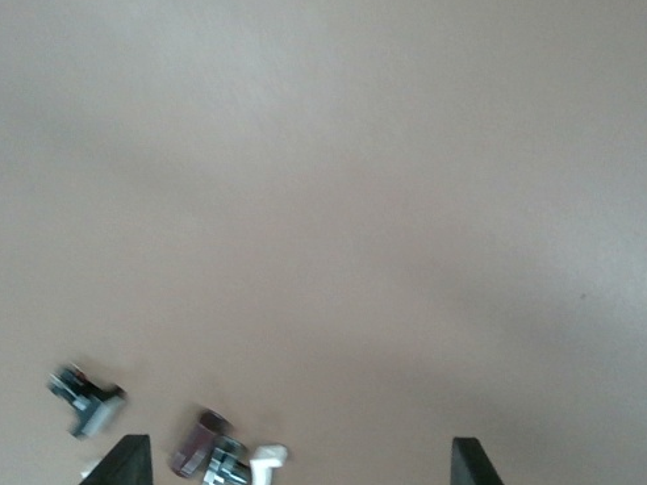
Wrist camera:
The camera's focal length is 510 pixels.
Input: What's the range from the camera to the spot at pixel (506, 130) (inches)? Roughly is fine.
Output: I'd estimate 16 in.
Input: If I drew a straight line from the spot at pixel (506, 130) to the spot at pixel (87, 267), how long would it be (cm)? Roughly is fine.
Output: approx 39 cm
